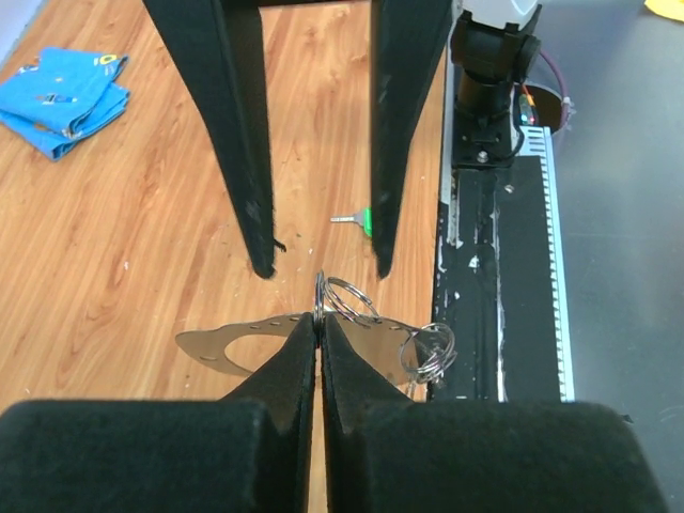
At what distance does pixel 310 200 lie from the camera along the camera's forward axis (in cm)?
55.9

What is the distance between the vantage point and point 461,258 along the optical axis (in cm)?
51.0

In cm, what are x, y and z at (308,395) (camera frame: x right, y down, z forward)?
(-0.6, 2.5, 8.3)

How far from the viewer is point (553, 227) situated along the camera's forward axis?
20.47 inches

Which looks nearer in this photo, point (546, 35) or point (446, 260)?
point (446, 260)

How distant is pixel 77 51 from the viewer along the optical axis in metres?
0.73

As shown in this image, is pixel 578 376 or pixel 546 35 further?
pixel 546 35

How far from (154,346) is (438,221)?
1.128 ft

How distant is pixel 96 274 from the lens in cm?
52.8

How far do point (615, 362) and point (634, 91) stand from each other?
0.37 m

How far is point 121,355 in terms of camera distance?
479mm

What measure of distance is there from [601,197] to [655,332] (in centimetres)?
16.2

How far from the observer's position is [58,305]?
51.2 centimetres

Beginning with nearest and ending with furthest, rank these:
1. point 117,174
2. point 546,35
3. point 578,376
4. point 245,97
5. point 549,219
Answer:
point 245,97 < point 578,376 < point 549,219 < point 117,174 < point 546,35

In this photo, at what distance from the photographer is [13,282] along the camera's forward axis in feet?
1.74

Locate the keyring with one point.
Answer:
(223,346)

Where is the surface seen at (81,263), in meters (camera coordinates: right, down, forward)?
(-0.312, 0.008, 0.536)

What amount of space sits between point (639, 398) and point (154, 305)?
49.3cm
